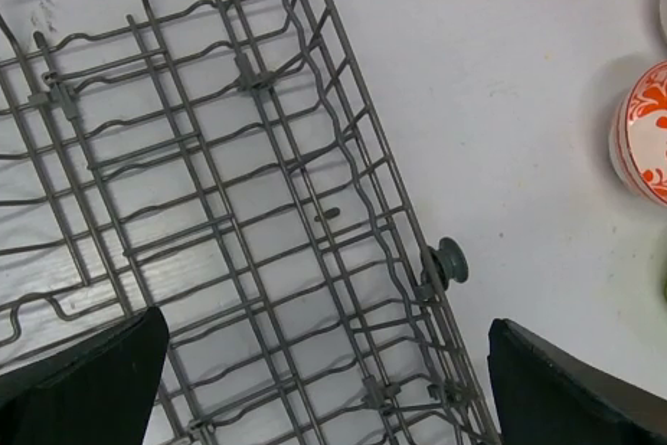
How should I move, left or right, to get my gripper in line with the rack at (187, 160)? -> In this image, the rack at (187, 160) sits on the gripper's left.
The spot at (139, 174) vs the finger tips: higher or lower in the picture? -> In the picture, the spot at (139, 174) appears higher than the finger tips.
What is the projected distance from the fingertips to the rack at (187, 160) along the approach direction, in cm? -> For the fingertips to be even with the rack at (187, 160), the arm must advance 20.5 cm.
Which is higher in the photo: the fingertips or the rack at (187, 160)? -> The rack at (187, 160) is higher in the photo.
